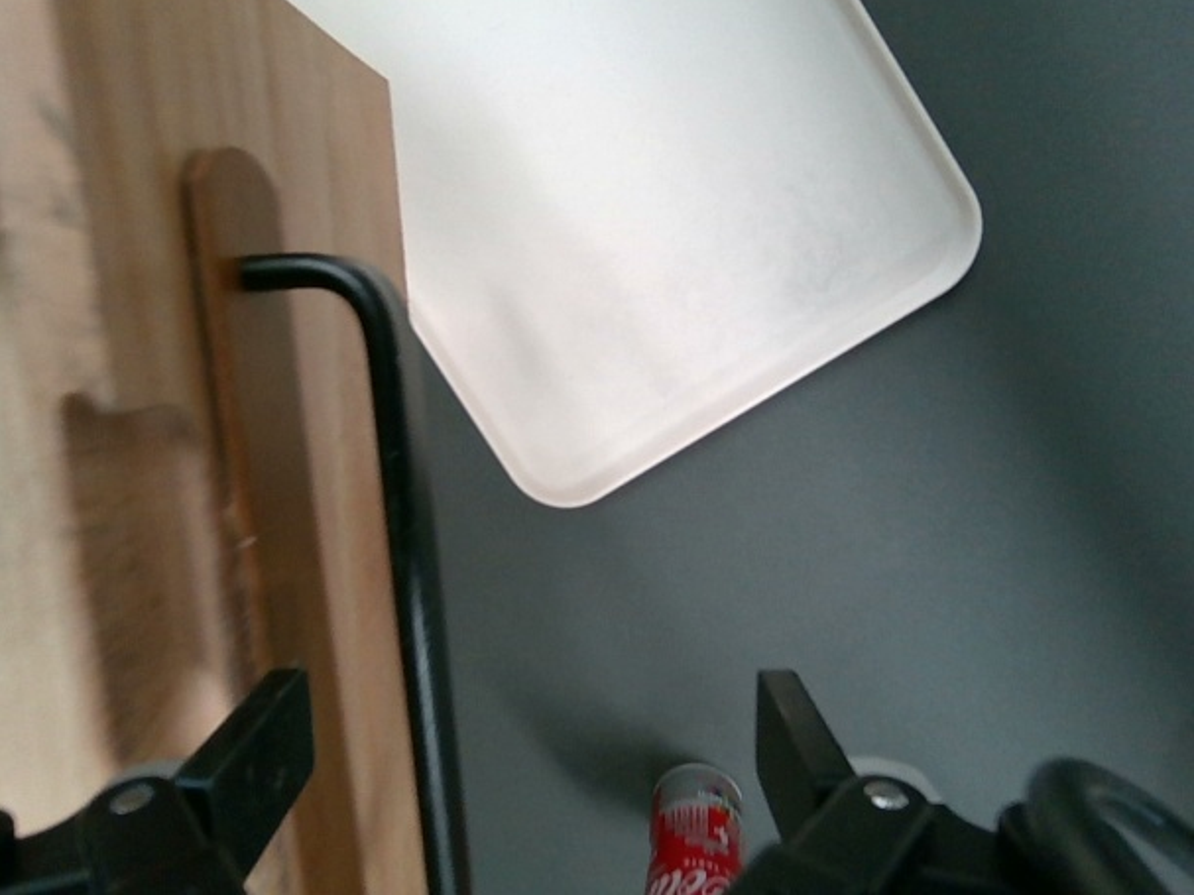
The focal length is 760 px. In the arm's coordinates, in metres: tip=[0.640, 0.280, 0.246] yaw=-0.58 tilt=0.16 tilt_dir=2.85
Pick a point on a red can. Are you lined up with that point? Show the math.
Red can: at (695, 835)
Where the gripper would land: (629, 439)
Gap right in the picture: about 0.036 m
Gap up in the picture: about -0.203 m
Picture right, in the arm's axes = (cos(yaw), sin(yaw)) = (cos(-0.58), sin(-0.58)) = (0.836, -0.548)
Picture up, in the arm's axes = (-sin(yaw), cos(yaw)) = (0.548, 0.836)
Move = gap right * picture right + gap up * picture up = 0.036 * (0.836, -0.548) + (-0.203) * (0.548, 0.836) = (-0.081, -0.189) m
Target = tip + move = (0.640, 0.280) + (-0.081, -0.189) = (0.559, 0.091) m
Length of the move = sqrt((-0.081)^2 + (-0.189)^2) = 0.206 m
Lined up (within 0.02 m)? 0.206 >= 0.02, so no
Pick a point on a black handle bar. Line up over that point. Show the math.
Black handle bar: at (414, 618)
Where the gripper would land: (629, 439)
Gap right in the picture: about -0.020 m
Gap up in the picture: about 0.017 m (as if seen from straight overhead; perspective puts the point's pixel below the landing spot)
Picture right, in the arm's axes = (cos(yaw), sin(yaw)) = (cos(-0.58), sin(-0.58)) = (0.836, -0.548)
Picture up, in the arm's axes = (-sin(yaw), cos(yaw)) = (0.548, 0.836)
Move = gap right * picture right + gap up * picture up = -0.020 * (0.836, -0.548) + 0.017 * (0.548, 0.836) = (-0.007, 0.025) m
Target = tip + move = (0.640, 0.280) + (-0.007, 0.025) = (0.633, 0.305) m
Length of the move = sqrt((-0.007)^2 + 0.025^2) = 0.026 m
Lined up before the move (within 0.02 m)? 0.026 >= 0.02, so no
